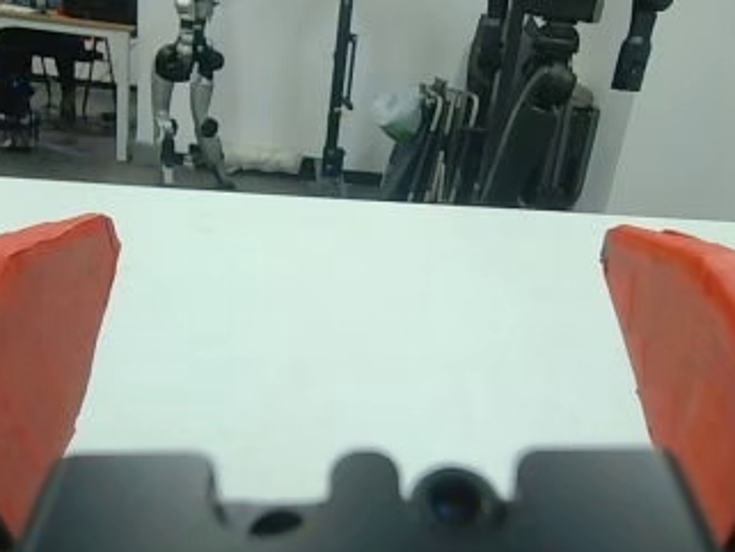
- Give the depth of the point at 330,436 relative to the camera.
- 0.28 m
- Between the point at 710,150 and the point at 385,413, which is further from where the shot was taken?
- The point at 710,150
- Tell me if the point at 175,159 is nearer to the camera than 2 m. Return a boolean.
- False
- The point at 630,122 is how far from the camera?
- 2.49 m
